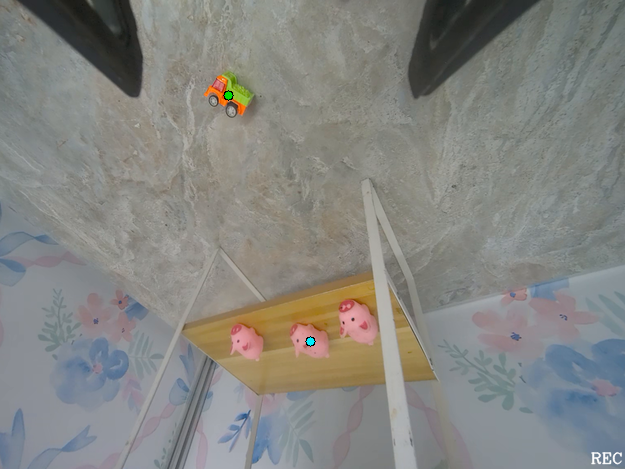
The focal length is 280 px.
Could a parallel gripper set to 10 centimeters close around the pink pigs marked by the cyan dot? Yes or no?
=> yes
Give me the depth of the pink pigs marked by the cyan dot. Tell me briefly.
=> I'd estimate 30.5 centimeters.
